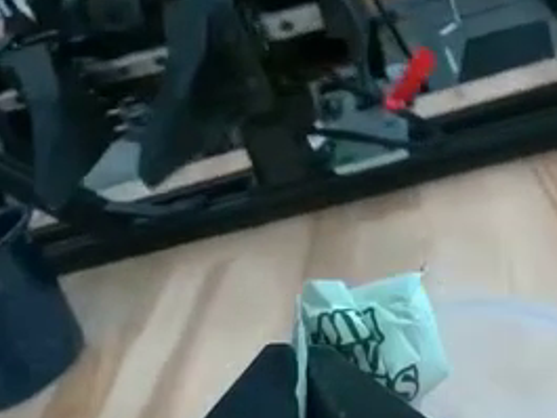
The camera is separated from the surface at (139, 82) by 31.5cm.
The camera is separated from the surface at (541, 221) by 36.8cm.
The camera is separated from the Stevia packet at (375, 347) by 11.4cm.
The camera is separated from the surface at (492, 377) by 27.2cm.
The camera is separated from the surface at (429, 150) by 45.7cm.
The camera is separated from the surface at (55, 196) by 27.6cm.
